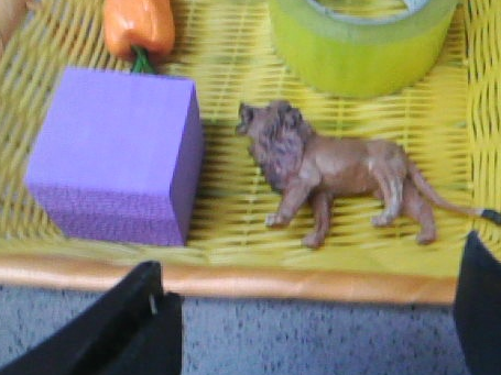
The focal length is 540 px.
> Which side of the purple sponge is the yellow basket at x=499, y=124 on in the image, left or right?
Right.
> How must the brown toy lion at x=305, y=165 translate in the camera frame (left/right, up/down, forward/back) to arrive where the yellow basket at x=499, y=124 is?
Right by 10.4 cm, up by 2.1 cm, forward by 2.9 cm.
